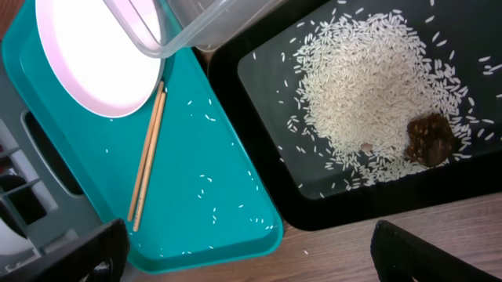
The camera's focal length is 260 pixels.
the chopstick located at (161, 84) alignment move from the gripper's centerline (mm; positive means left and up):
101, 8
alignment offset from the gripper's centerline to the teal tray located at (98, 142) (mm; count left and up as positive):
222, -85
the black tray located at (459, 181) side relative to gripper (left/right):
right
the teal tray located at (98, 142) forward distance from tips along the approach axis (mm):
262
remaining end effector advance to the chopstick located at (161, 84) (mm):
217
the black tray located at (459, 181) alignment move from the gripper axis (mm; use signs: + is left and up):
-173, -46
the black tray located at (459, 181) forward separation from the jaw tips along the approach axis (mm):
104
